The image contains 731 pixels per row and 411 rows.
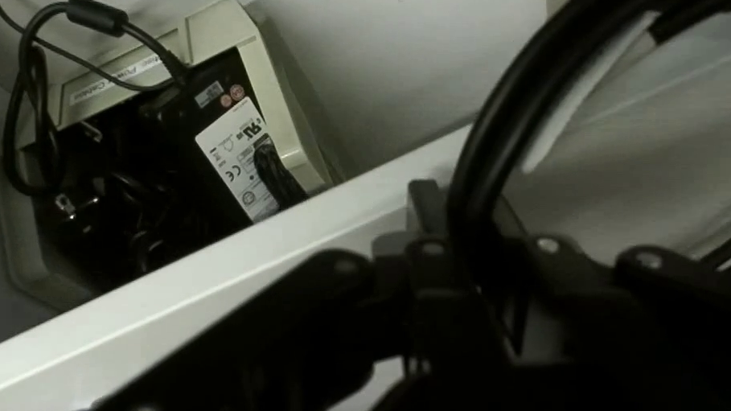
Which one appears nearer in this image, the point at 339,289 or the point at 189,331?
the point at 339,289

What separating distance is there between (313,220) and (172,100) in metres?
0.253

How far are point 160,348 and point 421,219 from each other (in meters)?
0.114

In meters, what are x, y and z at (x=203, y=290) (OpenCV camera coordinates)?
(-0.052, 0.027, 0.188)

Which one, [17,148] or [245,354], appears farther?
[17,148]

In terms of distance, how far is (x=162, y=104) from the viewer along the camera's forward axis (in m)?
0.400

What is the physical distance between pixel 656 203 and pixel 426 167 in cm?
8.8

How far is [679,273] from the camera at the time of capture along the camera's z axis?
0.387 feet

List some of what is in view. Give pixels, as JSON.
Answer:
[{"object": "black cable", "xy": [499, 121]}]

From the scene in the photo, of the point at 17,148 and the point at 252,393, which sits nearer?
the point at 252,393

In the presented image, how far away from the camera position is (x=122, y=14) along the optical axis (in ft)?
1.237

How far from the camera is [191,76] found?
1.330ft

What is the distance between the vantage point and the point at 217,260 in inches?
7.54

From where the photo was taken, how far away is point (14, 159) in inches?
16.31

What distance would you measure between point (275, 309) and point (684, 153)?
0.500 ft

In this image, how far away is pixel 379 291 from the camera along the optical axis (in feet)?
0.394

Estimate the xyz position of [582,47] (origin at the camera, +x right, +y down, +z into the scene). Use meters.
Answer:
(0.049, -0.035, 0.132)

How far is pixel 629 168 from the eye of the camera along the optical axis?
0.633 feet
